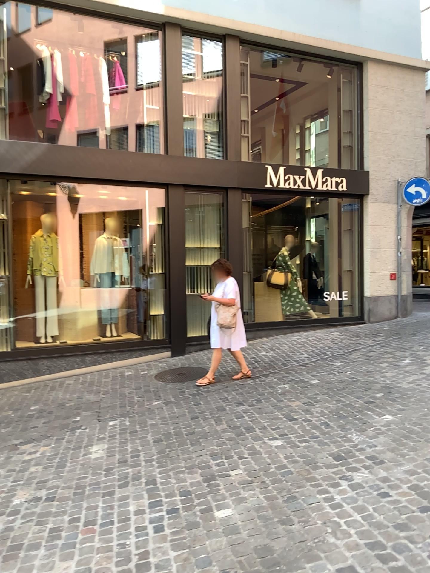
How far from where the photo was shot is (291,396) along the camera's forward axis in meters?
5.00

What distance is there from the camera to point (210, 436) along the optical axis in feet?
13.6

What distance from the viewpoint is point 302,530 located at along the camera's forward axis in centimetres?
255

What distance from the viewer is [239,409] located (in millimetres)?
4754

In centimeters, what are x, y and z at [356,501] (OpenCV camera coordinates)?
(81, 126, 277)

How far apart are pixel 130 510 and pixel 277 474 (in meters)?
1.01

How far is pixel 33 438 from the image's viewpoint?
459 centimetres

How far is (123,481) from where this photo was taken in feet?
11.3

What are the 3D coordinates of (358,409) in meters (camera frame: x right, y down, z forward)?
(1.30, 1.14, 4.34)

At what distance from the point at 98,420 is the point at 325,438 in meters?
2.36

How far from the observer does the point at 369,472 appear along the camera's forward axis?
3105 millimetres

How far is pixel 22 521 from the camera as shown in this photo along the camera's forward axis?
9.88 feet

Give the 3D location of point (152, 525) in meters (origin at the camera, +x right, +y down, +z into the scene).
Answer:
(-0.37, 1.40, 2.76)

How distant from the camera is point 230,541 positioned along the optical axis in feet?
8.25
